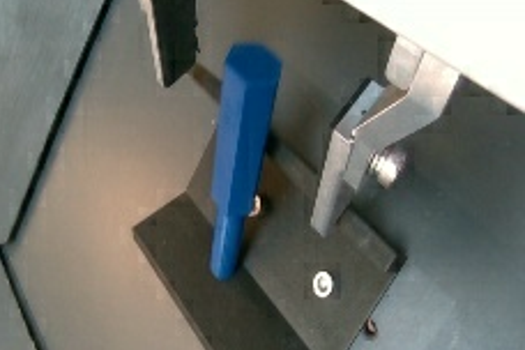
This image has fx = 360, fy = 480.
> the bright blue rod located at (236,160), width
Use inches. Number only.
0.8
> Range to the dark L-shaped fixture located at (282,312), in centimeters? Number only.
19.4
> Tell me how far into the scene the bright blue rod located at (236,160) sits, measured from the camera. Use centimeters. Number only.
14.5
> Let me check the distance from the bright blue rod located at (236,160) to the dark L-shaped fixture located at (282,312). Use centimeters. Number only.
7.9
